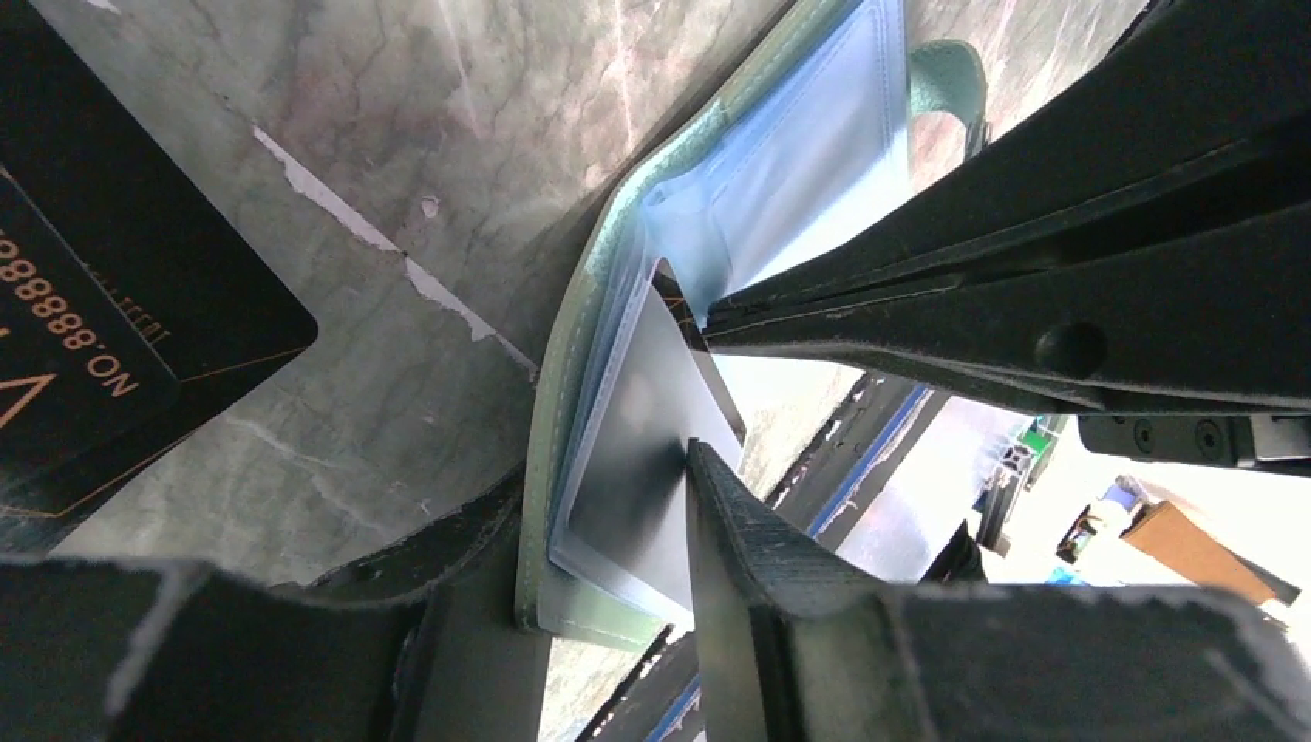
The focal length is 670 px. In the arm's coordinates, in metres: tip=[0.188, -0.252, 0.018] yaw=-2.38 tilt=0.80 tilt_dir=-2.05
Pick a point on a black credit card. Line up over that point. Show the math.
Black credit card: pixel (88, 382)
Where the gripper would land: (626, 453)
Offset right in the picture ≈ -0.076 m
Offset up in the picture ≈ 0.059 m
Picture right, in the arm's axes = (cos(yaw), sin(yaw)) = (cos(-2.38), sin(-2.38)) = (-0.724, -0.690)
Picture up, in the arm's axes = (-sin(yaw), cos(yaw)) = (0.690, -0.724)
Move = offset right · picture right + offset up · picture up = -0.076 · (-0.724, -0.690) + 0.059 · (0.690, -0.724) = (0.096, 0.010) m
Target = tip + move = (0.188, -0.252) + (0.096, 0.010) = (0.284, -0.242) m
Distance to move = √(0.096² + 0.010²) = 0.097 m
Lined up to begin with (within 0.02 m)? 0.097 ≥ 0.02, so no
